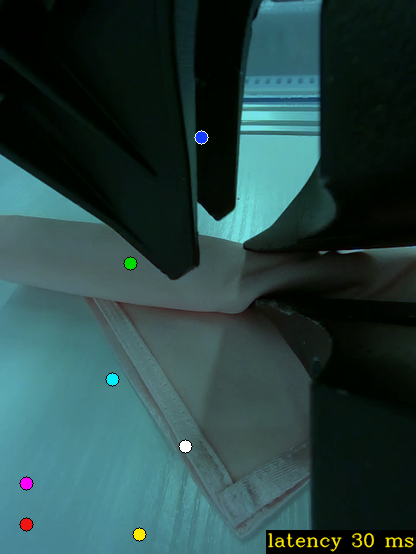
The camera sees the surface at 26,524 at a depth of 10.2 cm.
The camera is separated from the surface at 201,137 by 14.7 cm.
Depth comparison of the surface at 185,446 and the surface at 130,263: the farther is the surface at 130,263.
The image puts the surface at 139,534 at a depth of 9.8 cm.
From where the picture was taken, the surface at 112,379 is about 13.3 cm away.
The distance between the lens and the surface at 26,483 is 10.9 cm.
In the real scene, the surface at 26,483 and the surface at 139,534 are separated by 4.1 cm, point to point.
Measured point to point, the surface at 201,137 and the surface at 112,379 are 10.7 cm apart.
